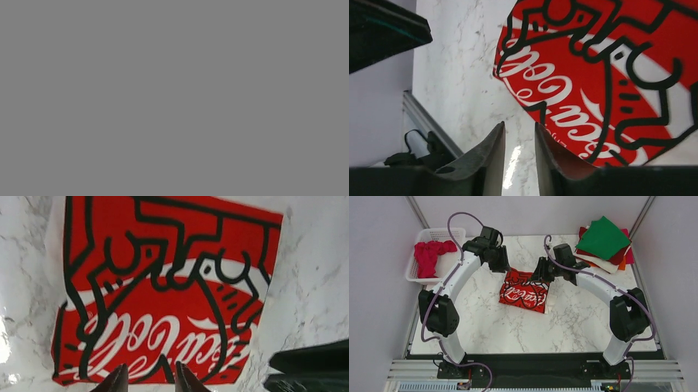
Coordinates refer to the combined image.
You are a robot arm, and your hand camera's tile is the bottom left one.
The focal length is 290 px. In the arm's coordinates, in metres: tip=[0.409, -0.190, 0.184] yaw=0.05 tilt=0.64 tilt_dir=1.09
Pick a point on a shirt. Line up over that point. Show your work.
Shirt: at (164, 310)
Where the gripper would land: (103, 313)
Error right in the picture ≈ 0.064 m
Error up in the picture ≈ -0.006 m
Picture right, in the arm's axes = (cos(yaw), sin(yaw)) = (cos(0.05), sin(0.05)) = (0.999, 0.050)
Picture up, in the arm's axes = (-sin(yaw), cos(yaw)) = (-0.050, 0.999)
Move = error right * picture right + error up * picture up = 0.064 * (0.999, 0.050) + (-0.006) * (-0.050, 0.999) = (0.064, -0.003) m
Goal = tip + move = (0.409, -0.190) + (0.064, -0.003) = (0.473, -0.193) m
Length of the move = sqrt(0.064^2 + (-0.003)^2) = 0.064 m
Lined up to begin with (within 0.02 m)? 0.064 >= 0.02, so no
